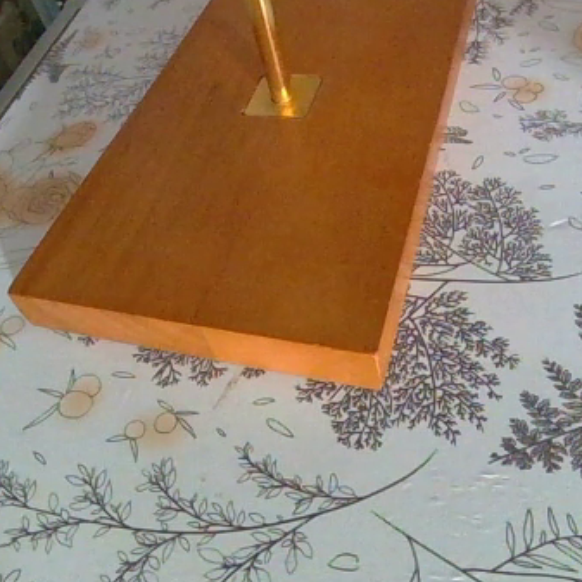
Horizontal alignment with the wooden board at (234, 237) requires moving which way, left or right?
Left
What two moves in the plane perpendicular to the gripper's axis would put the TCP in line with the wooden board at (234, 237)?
1.9 cm left; 2.0 cm down
